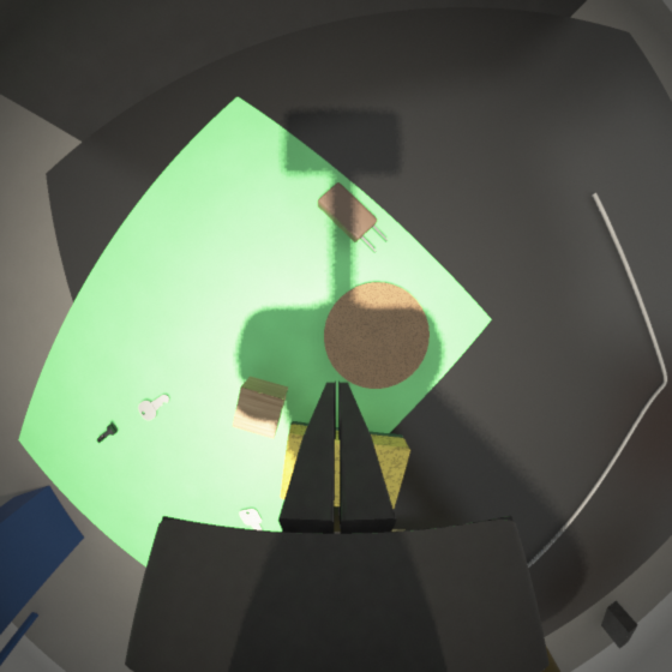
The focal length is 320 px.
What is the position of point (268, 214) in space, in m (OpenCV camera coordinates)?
(-0.054, -0.097, 0.242)

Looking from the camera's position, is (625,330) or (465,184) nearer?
(465,184)

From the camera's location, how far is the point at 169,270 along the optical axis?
0.244 metres

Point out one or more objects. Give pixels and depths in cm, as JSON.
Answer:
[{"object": "key", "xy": [151, 407], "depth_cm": 25.3}, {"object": "coaster", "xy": [376, 335], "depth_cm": 25.3}, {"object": "cube", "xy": [259, 407], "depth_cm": 22.7}, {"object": "bolt", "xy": [111, 431], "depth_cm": 24.7}, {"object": "plug", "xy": [348, 214], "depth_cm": 22.8}]

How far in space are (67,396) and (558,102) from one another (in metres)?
0.620

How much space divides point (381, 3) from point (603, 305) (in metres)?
0.500

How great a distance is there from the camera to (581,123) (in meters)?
0.237

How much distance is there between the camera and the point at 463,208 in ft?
0.810

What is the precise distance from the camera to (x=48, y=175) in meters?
0.223

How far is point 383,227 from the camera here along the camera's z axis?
24.7cm

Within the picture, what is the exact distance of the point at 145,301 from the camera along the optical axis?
0.807ft

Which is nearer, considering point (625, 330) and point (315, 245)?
point (315, 245)

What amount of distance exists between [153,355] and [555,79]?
1.708 ft

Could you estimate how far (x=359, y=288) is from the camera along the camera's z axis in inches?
9.75

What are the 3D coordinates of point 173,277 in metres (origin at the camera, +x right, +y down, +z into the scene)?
(-0.136, -0.049, 0.245)

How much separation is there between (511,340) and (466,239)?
9.9 cm

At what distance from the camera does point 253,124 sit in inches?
9.10
